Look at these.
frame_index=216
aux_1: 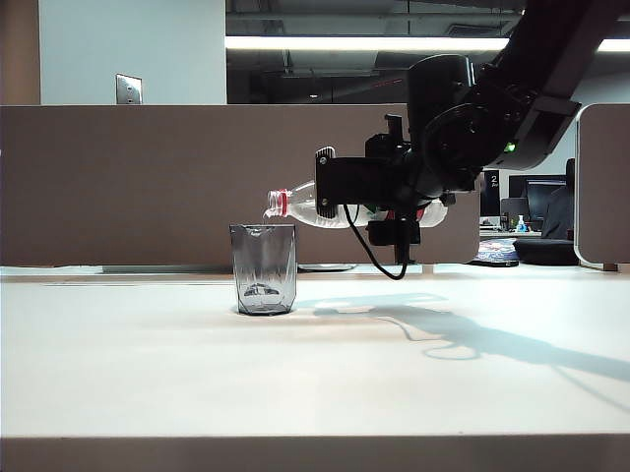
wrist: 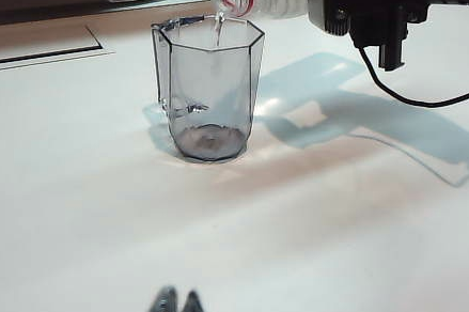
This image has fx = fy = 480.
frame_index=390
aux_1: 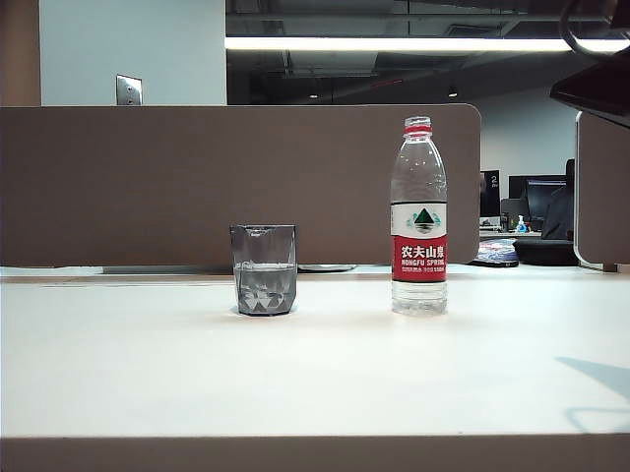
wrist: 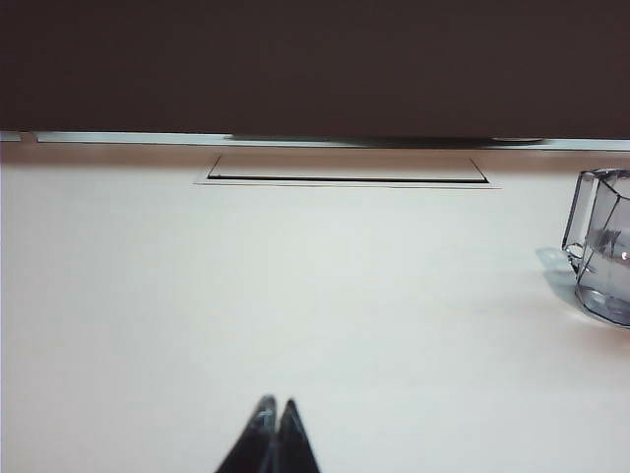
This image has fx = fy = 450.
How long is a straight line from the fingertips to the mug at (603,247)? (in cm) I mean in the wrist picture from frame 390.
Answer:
33.1
